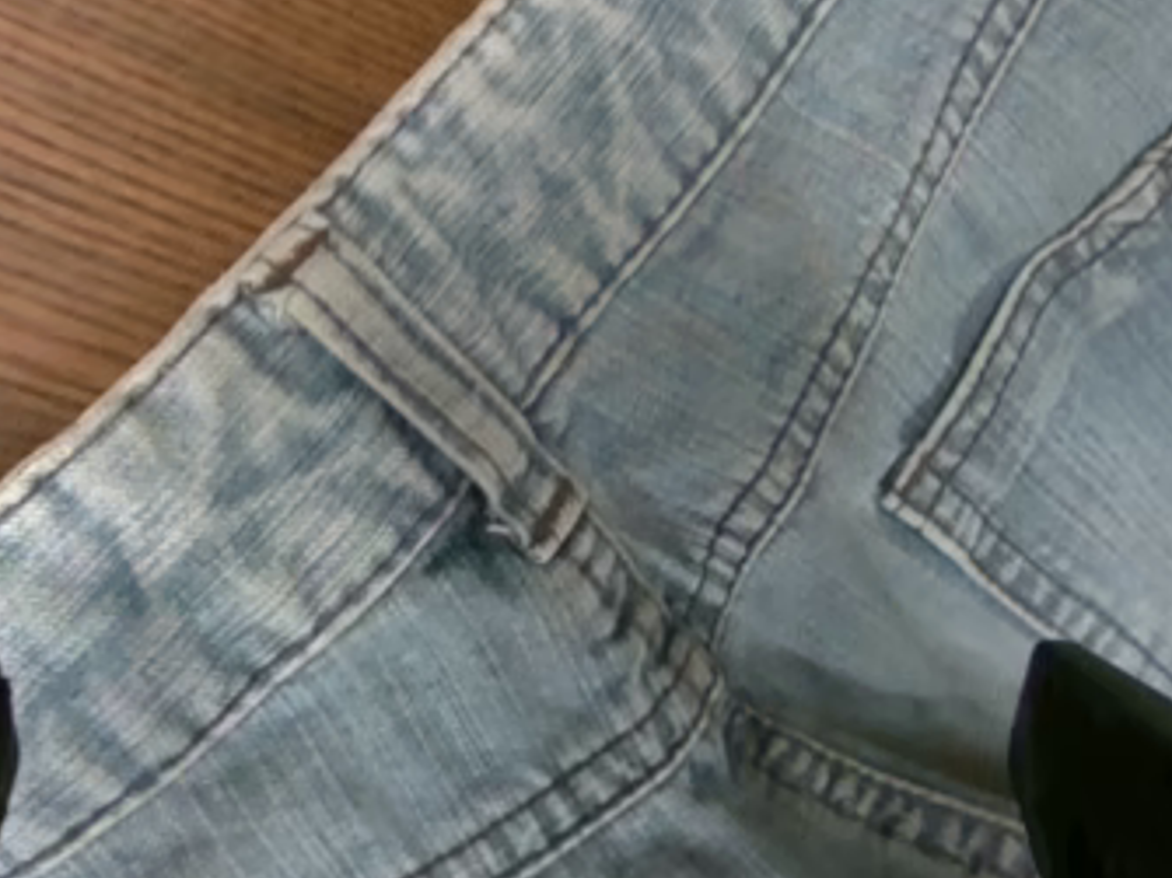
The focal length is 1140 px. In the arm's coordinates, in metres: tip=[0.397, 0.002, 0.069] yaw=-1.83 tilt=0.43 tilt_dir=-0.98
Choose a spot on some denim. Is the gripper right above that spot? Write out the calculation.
Denim: pixel (960, 274)
Where the gripper would land: (374, 463)
Offset right in the image ≈ 0.102 m
Offset up in the image ≈ 0.024 m
Image right, in the arm's axes = (cos(yaw), sin(yaw)) = (cos(-1.83), sin(-1.83)) = (-0.256, -0.967)
Image up, in the arm's axes = (-sin(yaw), cos(yaw)) = (0.967, -0.256)
Move = offset right × image right + offset up × image up = 0.102 × (-0.256, -0.967) + 0.024 × (0.967, -0.256) = (-0.003, -0.105) m
New position = tip + move = (0.397, 0.002) + (-0.003, -0.105) = (0.394, -0.103) m
Distance to move = √((-0.003)² + (-0.105)²) = 0.105 m
Lined up (within 0.02 m)? 0.105 ≥ 0.02, so no
